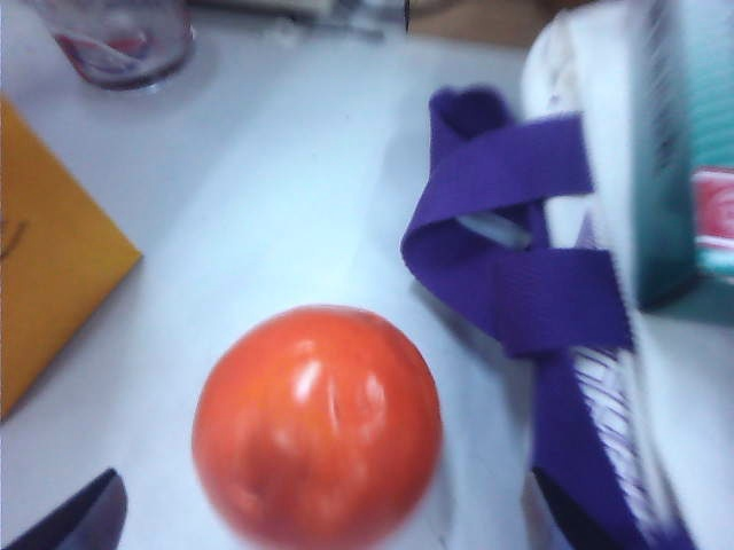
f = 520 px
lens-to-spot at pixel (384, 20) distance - 13.3 in
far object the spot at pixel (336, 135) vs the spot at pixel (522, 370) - The spot at pixel (336, 135)
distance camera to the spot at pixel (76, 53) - 11.4 in
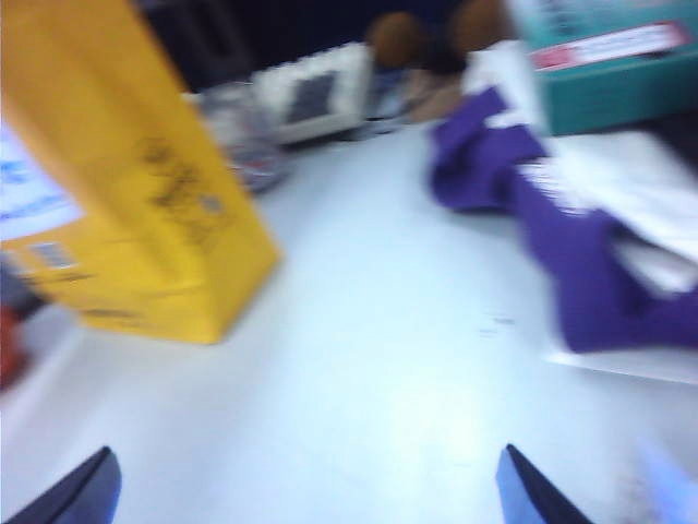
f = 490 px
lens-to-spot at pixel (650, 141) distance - 10.6 in
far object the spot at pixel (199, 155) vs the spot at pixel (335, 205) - The spot at pixel (335, 205)
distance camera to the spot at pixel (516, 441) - 8.6 in
